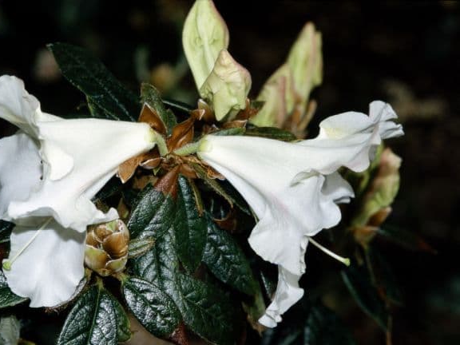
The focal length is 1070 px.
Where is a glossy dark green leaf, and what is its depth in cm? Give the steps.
Pixel: (191, 295)
Edge pixels: (148, 251), (239, 343)
Size in the image = √((239 − 148)² + (343 − 251)²) = 129 px
Physical size ≈ 4.6 cm
Distance = focal length × physical size / size in the image = 1070 × 4.6 / 129 = 38.2 cm
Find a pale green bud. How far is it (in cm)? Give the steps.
Pixel: (292, 81)
Edge pixels: (268, 125), (319, 32)
Size in the image = √((319 − 268)² + (125 − 32)²) = 106 px
Physical size ≈ 4.7 cm
Distance = focal length × physical size / size in the image = 1070 × 4.7 / 106 = 47.4 cm
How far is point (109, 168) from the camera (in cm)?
35.1
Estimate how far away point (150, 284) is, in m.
0.368
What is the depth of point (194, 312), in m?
0.384
